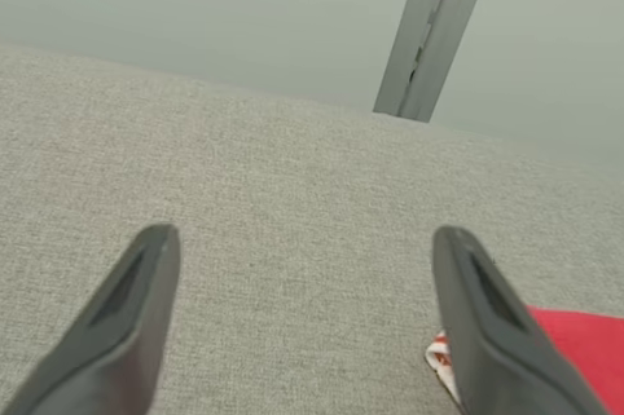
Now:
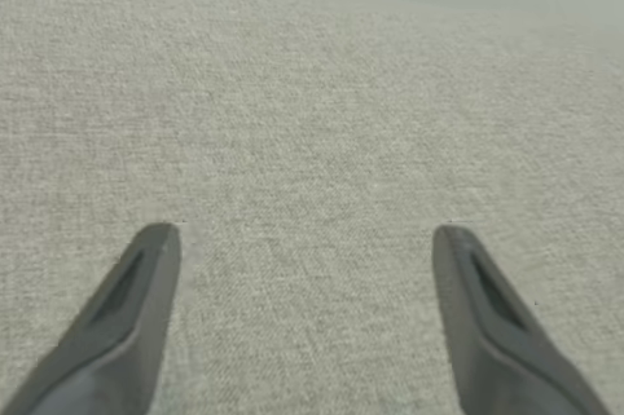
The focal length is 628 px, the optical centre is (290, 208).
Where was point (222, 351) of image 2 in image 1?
hidden
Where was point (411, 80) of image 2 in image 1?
[596, 213]
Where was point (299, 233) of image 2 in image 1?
[525, 279]
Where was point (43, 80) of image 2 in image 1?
[387, 183]
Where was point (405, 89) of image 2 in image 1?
[592, 218]
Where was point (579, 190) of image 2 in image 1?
out of view
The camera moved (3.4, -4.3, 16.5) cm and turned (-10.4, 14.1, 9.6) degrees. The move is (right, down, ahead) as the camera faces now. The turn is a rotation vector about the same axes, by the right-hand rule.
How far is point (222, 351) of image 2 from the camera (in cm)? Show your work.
Same point in image 1: hidden, so can't triangulate
Depth by eye ≈ 13.3 cm
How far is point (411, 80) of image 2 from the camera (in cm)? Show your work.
Same point in image 1: (596, 213)
Lens distortion: small
Without the rotation = (596, 213) rotated by (10.4, -14.1, -9.6) degrees = (414, 66)
Parallax in y = 66 - 80 = -14 px
Pixels from centre = 66 - 208 = -142 px
Depth = (focal length × move down - pixels from centre × move ahead) / parallax = (628 × (-4.3) - (-142) × 16.5) / (-14) = (-2700.4 - (-2343)) / (-14) = -357.4 / (-14) = 25.5 cm
